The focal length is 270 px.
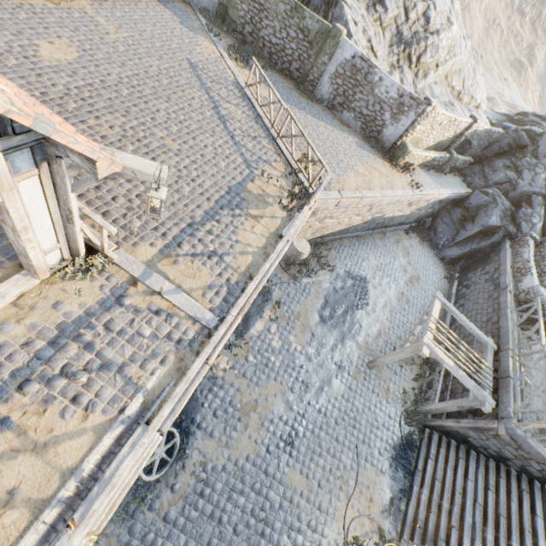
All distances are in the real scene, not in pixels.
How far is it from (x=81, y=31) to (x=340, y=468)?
17.8 meters

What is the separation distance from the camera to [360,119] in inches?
624

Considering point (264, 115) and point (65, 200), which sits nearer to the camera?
point (65, 200)

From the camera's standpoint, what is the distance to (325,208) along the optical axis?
11.7 meters

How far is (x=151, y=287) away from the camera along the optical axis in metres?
6.07

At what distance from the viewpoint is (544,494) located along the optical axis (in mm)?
9234

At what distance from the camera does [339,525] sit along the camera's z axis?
824cm

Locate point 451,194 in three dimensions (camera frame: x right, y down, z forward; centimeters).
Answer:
(1160, -507, 1772)

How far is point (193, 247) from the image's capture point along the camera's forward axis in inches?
282

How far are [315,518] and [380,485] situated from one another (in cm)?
276

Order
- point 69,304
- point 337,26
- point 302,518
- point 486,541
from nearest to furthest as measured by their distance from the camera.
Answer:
point 69,304, point 302,518, point 486,541, point 337,26

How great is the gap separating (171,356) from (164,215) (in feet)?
12.3

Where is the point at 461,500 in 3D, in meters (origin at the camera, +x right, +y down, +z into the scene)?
(6.45, 7.80, 9.37)

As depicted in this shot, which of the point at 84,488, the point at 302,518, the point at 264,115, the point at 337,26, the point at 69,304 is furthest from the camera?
the point at 337,26

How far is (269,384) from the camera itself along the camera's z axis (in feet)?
31.3

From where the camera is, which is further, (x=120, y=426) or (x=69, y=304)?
(x=69, y=304)

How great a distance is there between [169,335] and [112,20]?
44.5 feet

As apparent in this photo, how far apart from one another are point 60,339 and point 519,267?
802 inches

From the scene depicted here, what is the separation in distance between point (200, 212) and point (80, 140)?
487 cm

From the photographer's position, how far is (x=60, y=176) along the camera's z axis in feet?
13.2

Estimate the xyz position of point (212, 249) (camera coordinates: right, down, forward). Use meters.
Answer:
(-1.63, -0.64, 7.39)

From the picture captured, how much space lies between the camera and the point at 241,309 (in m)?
6.83
